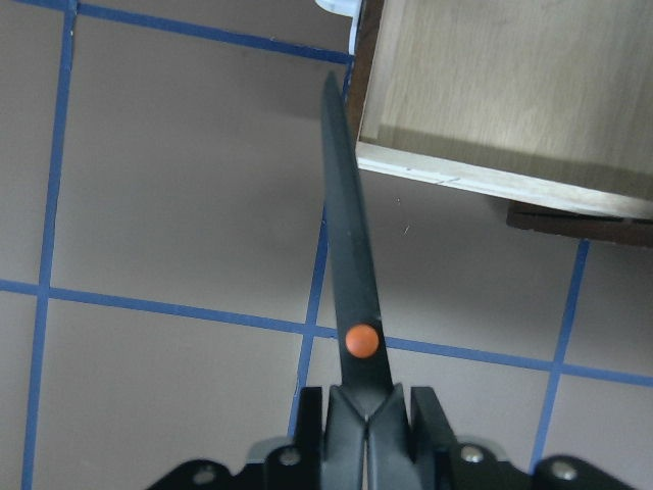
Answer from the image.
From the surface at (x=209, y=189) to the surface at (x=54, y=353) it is 0.207 m.
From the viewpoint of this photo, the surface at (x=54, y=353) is 0.428 m away.
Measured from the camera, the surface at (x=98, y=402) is 0.435 m away.
